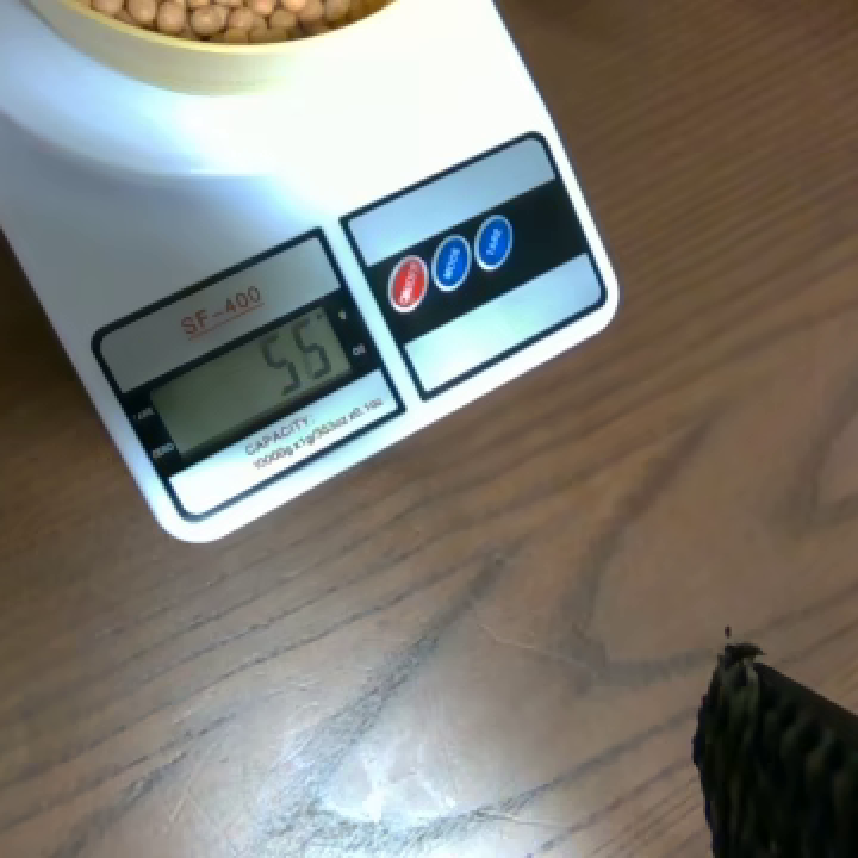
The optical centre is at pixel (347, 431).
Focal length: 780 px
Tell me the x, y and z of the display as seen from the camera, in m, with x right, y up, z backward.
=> -0.026, 0.013, -0.204
